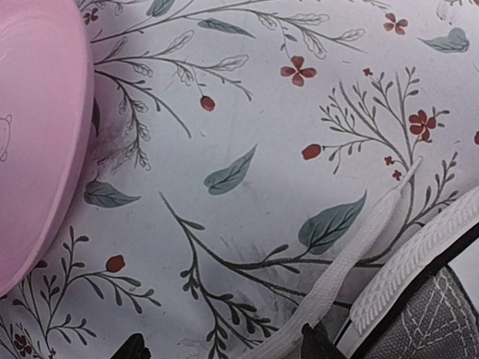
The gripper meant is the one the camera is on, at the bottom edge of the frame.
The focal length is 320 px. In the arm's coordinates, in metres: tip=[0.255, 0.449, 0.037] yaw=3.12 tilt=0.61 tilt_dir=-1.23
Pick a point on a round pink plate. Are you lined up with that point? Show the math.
Round pink plate: pixel (10, 98)
Where the gripper would land if it went straight down: (242, 321)
Error right in the picture ≈ -0.141 m
Error up in the picture ≈ 0.120 m
Picture right, in the arm's axes = (cos(yaw), sin(yaw)) = (cos(3.12), sin(3.12)) = (-1.000, 0.022)
Picture up, in the arm's axes = (-sin(yaw), cos(yaw)) = (-0.022, -1.000)
Move = error right * picture right + error up * picture up = -0.141 * (-1.000, 0.022) + 0.120 * (-0.022, -1.000) = (0.138, -0.123) m
Goal = tip + move = (0.255, 0.449) + (0.138, -0.123) = (0.393, 0.326) m
Length of the move = sqrt(0.138^2 + (-0.123)^2) = 0.185 m
Lined up (within 0.02 m)? 0.185 >= 0.02, so no
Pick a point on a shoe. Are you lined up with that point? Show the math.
Shoe: pixel (426, 336)
Where the gripper would land if it went straight down: (242, 321)
Error right in the picture ≈ 0.074 m
Error up in the picture ≈ -0.006 m
Picture right, in the arm's axes = (cos(yaw), sin(yaw)) = (cos(3.12), sin(3.12)) = (-1.000, 0.022)
Picture up, in the arm's axes = (-sin(yaw), cos(yaw)) = (-0.022, -1.000)
Move = error right * picture right + error up * picture up = 0.074 * (-1.000, 0.022) + (-0.006) * (-0.022, -1.000) = (-0.074, 0.008) m
Goal = tip + move = (0.255, 0.449) + (-0.074, 0.008) = (0.181, 0.457) m
Length of the move = sqrt((-0.074)^2 + 0.008^2) = 0.074 m
Lined up (within 0.02 m)? 0.074 >= 0.02, so no
